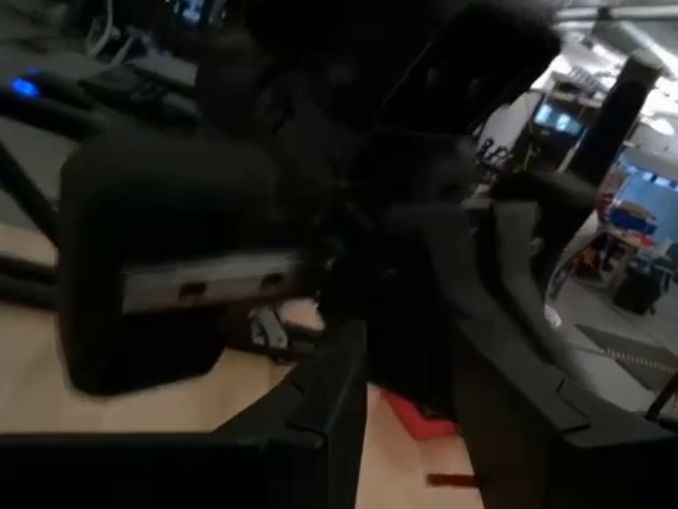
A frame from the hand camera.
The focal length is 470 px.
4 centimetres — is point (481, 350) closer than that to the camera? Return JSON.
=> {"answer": false}
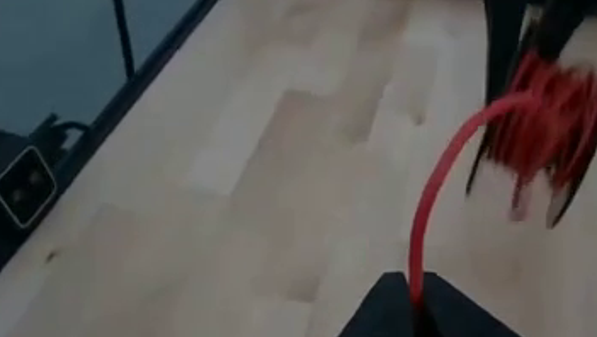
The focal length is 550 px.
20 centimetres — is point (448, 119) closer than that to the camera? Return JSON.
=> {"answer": false}
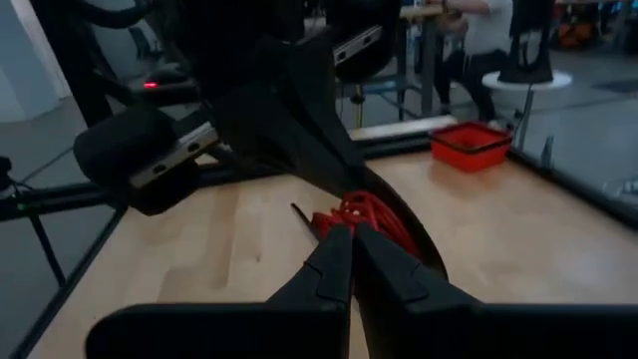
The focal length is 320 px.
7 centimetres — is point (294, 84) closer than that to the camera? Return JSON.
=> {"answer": false}
